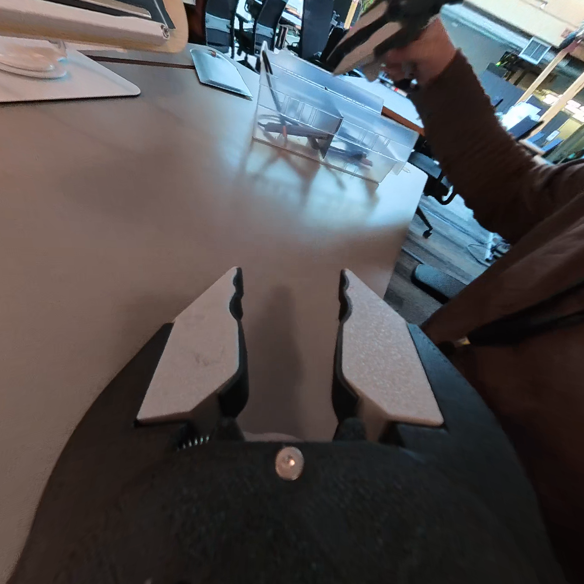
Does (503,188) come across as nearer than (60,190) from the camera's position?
No

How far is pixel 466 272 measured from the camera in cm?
212.9

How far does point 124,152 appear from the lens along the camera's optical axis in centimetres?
27.9

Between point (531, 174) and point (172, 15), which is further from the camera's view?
point (531, 174)

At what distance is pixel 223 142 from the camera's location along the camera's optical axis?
38.0 cm

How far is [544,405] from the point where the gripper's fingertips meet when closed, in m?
0.231

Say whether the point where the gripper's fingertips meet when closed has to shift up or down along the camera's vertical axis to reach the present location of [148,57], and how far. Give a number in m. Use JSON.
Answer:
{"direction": "up", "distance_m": 0.460}

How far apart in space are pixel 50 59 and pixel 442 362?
1.852 feet

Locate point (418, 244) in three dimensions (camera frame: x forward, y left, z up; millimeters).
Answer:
(2155, -1117, 421)

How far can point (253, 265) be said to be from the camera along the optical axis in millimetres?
238

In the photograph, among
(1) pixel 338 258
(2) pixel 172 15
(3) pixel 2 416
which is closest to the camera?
(3) pixel 2 416

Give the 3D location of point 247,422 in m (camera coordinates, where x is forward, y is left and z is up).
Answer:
(0.153, 0.028, -0.081)

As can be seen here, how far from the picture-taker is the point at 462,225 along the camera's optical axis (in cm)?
285.9

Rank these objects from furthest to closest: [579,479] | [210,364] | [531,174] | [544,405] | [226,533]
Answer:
[531,174]
[544,405]
[579,479]
[210,364]
[226,533]

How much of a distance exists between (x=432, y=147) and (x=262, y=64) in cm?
31.2

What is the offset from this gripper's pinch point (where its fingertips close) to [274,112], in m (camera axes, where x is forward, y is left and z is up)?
(0.243, 0.028, 0.276)

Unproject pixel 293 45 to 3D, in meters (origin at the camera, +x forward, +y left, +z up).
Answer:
(4.367, -0.019, 4.394)

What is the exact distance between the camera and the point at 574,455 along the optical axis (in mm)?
168

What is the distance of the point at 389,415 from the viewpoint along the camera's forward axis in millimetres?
62

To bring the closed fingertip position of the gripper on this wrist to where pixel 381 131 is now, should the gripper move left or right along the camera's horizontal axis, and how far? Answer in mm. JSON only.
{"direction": "right", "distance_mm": 153}

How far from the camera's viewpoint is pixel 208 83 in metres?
0.514

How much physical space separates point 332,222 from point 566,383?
0.274 metres

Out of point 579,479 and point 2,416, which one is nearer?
point 2,416

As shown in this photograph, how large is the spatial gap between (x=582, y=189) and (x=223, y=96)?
61.4 centimetres

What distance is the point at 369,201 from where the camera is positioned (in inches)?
16.93

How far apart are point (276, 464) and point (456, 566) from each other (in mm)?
32

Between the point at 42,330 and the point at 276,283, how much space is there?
0.536 ft
